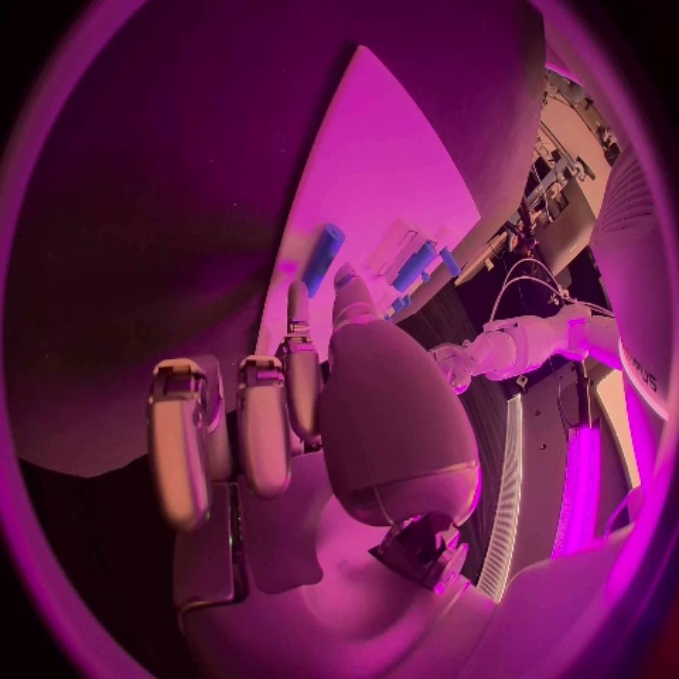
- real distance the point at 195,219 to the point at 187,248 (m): 0.014
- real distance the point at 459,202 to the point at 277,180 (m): 0.228
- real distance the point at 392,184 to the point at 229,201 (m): 0.107
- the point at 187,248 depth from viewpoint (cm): 7.3
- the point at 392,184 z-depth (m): 0.116
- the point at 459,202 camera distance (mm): 188
